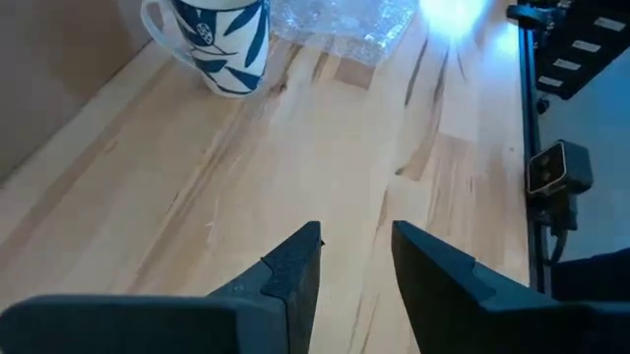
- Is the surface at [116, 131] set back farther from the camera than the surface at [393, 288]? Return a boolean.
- True
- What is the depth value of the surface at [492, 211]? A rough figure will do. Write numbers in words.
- Thirty-one centimetres.
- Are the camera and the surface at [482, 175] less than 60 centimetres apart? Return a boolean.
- True
